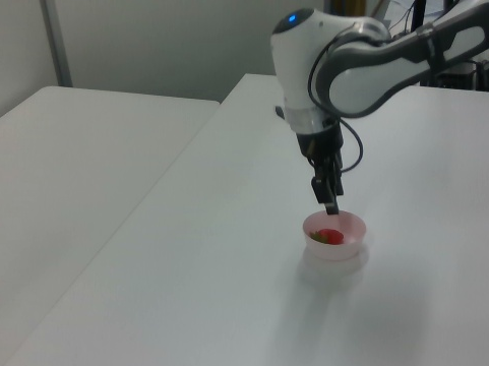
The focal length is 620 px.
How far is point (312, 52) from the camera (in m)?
0.94
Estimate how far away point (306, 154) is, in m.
1.06
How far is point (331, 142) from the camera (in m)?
1.03
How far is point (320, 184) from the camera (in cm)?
104.8
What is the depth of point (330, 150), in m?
1.04
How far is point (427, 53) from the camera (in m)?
0.82
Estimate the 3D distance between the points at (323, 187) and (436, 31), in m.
0.32
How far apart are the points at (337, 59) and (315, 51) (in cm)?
9.0
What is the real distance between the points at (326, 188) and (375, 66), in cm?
25.9
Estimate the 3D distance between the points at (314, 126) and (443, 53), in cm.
24.1
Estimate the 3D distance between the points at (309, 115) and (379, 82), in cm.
16.3
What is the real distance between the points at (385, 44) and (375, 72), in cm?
9.4
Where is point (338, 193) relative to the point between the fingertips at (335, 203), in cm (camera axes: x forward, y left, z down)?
1.6, -0.7, -2.0
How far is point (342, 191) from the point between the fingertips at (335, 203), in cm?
2.9
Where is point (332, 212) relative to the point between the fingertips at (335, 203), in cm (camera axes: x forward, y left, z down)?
-3.5, 1.3, 1.9
